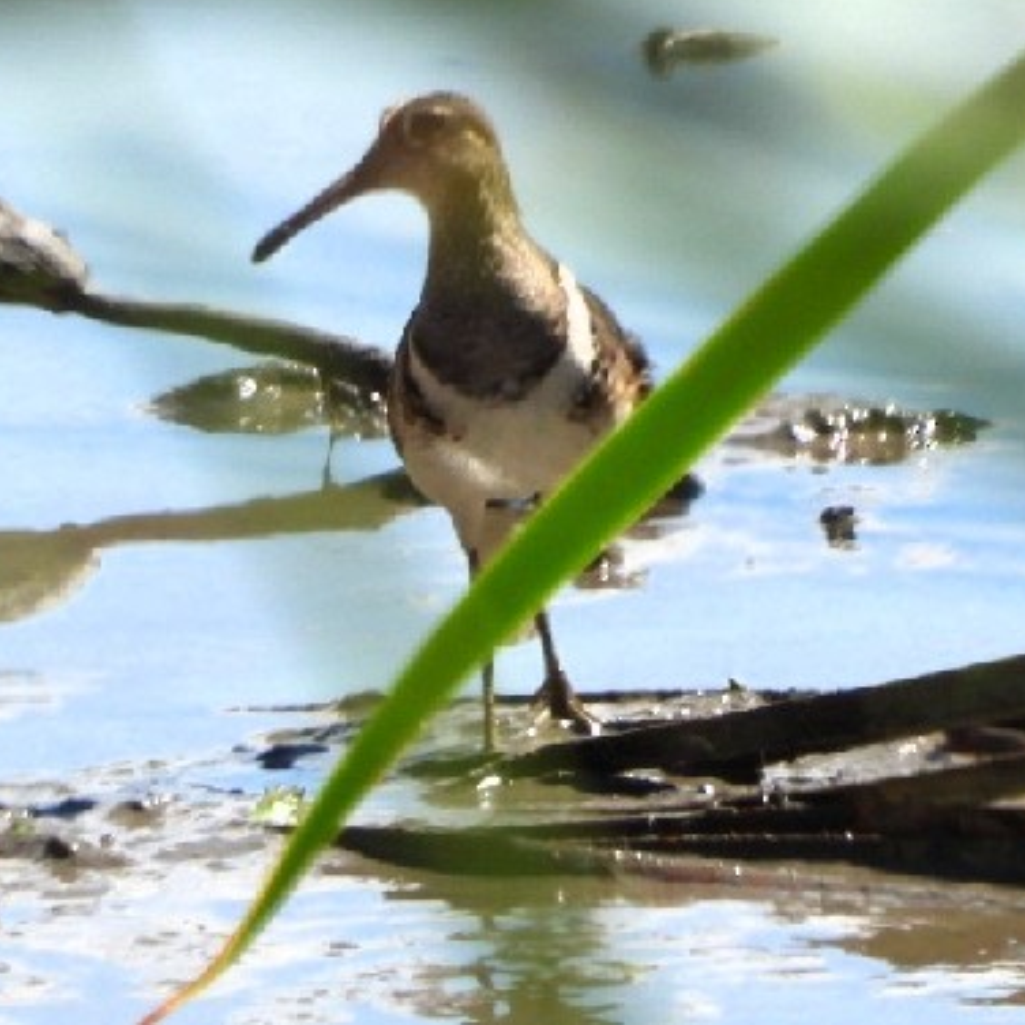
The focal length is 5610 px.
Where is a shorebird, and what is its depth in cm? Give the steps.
Location: (486, 344)
Endpoints: (426, 94), (584, 731)
Apparent size = √((584 - 426)² + (731 - 94)²) = 656 px
True size ≈ 21.0 cm
Depth = focal length · true size / apparent size = 5610 · 21.0 / 656 = 179.6 cm
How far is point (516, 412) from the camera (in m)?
1.782
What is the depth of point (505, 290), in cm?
183.6
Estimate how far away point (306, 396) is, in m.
1.967
